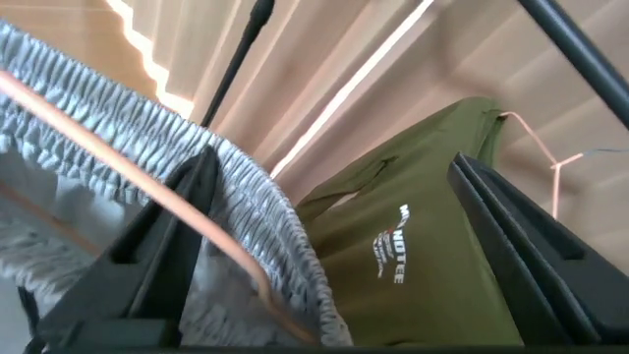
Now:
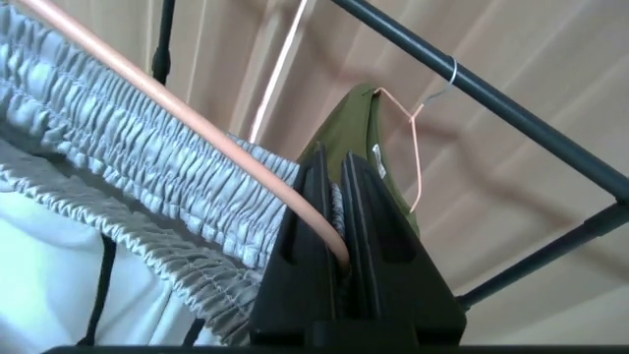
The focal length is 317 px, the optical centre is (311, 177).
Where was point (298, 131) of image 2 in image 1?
[377, 123]
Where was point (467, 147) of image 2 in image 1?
[585, 208]
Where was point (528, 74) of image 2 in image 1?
out of view
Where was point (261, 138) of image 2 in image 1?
[334, 118]
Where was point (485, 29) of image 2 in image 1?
out of view
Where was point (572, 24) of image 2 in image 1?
out of view
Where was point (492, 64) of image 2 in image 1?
out of view
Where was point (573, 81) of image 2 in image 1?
out of view
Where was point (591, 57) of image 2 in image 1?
out of view
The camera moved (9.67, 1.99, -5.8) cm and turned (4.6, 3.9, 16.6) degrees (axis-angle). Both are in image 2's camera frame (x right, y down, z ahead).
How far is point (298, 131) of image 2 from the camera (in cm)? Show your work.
Same point in image 1: (377, 123)
Lens distortion: small
With the camera's turn undone = (377, 123) rotated by (-4.6, -3.9, -16.6) degrees = (340, 136)
Disparity in x = 340 − 298 = 42 px
Pixels from centre = 340 − 311 = 29 px
Depth = (focal length × move right − pixels from centre × move ahead) / disparity = (317 × 9.67 − 29 × (-5.8)) / 42 = (3065.39 − (-168.2)) / 42 = 3233.59 / 42 = 77.0 cm
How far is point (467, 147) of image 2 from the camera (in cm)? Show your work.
Same point in image 1: (585, 208)
Lens distortion: too large to triangulate
Estimated depth ≈ 51.0 cm
